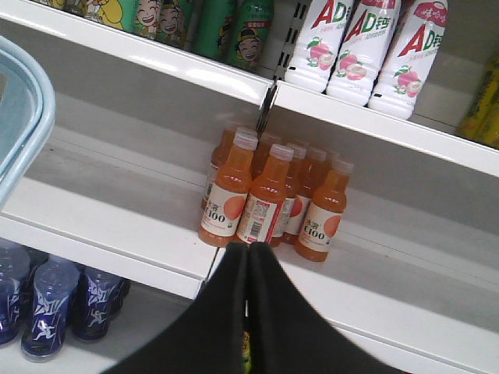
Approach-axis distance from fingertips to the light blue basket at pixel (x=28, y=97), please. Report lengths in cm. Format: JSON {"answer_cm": 17.3}
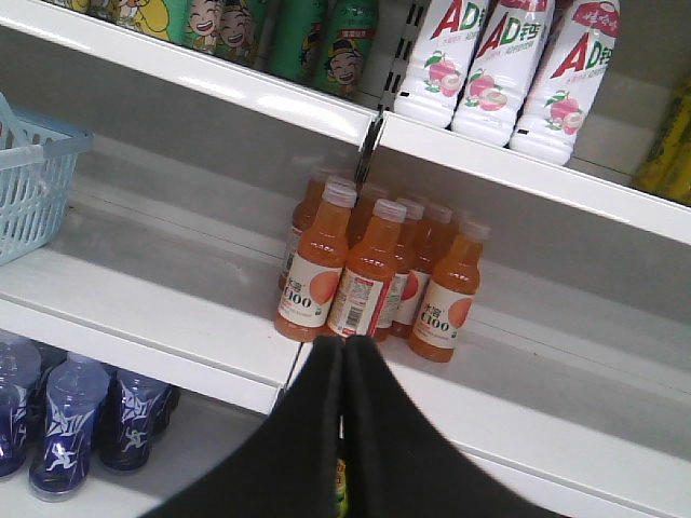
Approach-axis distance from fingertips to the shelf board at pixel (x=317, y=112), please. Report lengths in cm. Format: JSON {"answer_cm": 38.6}
